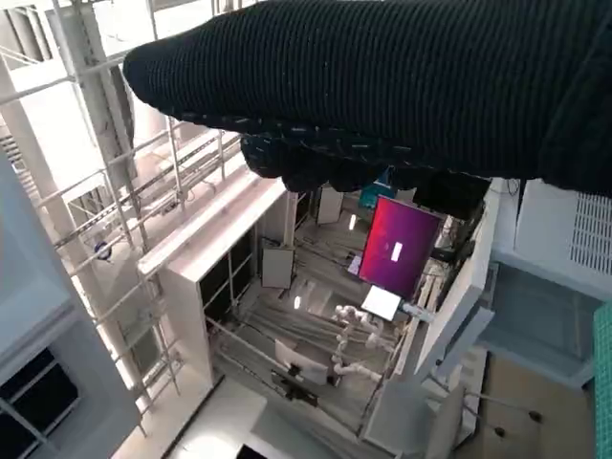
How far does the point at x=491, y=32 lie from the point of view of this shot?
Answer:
roughly 54 millimetres
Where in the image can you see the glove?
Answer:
x=402, y=76
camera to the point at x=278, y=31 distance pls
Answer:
roughly 66 millimetres
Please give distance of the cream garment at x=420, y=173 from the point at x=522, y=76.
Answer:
not visible
